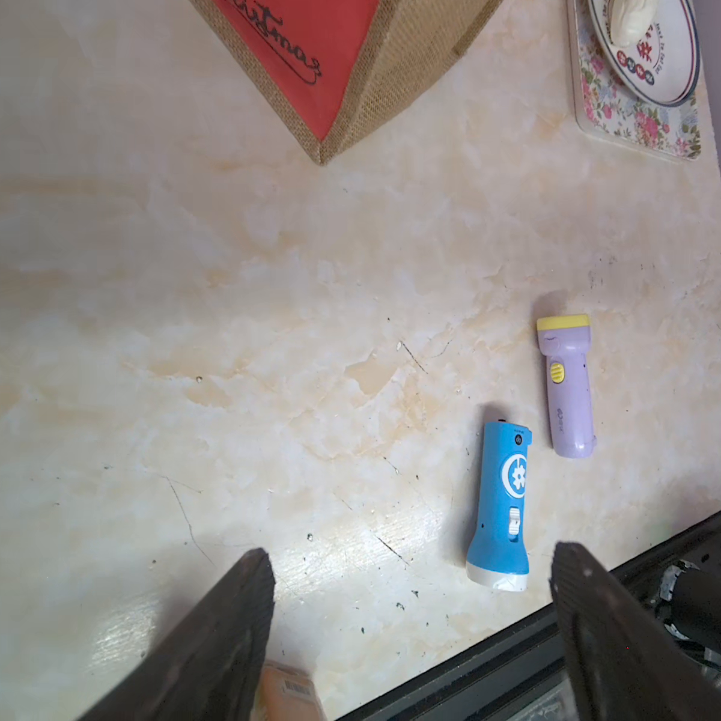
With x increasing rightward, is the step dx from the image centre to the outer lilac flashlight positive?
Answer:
yes
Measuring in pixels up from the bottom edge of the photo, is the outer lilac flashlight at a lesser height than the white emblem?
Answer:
no
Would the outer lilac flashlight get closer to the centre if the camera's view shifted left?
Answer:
no
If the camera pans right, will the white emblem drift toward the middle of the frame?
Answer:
yes
